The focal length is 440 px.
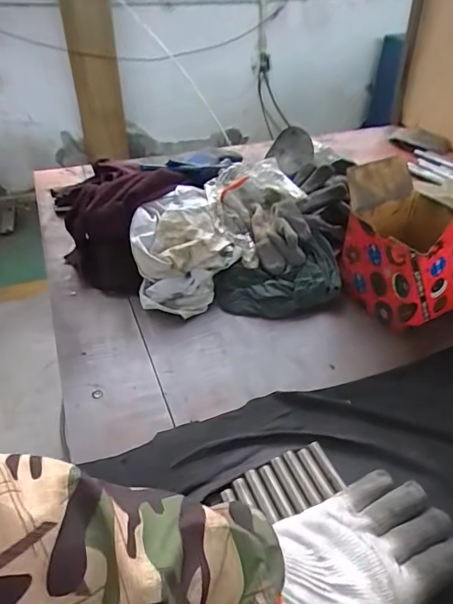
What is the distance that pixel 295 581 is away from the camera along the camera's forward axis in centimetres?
28.6

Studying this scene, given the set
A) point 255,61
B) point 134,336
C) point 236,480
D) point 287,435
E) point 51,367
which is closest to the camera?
point 236,480

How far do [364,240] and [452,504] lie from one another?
323mm

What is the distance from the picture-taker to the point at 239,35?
2519 mm

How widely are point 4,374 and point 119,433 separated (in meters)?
1.145

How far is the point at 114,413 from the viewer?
1.548ft

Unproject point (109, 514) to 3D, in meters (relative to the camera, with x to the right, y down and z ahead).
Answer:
(-0.067, 0.122, 0.252)

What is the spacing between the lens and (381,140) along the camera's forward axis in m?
1.190

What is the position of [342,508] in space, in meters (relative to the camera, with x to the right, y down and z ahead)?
(0.093, 0.166, 0.352)

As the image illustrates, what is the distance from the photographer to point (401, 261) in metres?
0.533

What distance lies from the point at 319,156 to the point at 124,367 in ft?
1.683

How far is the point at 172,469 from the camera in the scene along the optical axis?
0.417 m

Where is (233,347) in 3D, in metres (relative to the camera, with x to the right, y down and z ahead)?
(0.009, 0.058, 0.551)

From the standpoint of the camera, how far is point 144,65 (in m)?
1.896

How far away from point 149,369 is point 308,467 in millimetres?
215

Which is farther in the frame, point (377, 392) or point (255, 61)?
point (255, 61)

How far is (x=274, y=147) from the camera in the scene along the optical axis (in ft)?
2.714

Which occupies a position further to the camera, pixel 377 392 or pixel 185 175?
pixel 185 175

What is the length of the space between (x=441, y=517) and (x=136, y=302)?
0.435 meters

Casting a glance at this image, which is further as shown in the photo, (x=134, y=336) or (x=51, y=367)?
(x=51, y=367)

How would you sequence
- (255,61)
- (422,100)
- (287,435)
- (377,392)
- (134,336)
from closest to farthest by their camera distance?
1. (287,435)
2. (377,392)
3. (134,336)
4. (422,100)
5. (255,61)

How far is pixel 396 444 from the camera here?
44.1 cm

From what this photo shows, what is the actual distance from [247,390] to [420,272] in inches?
9.80
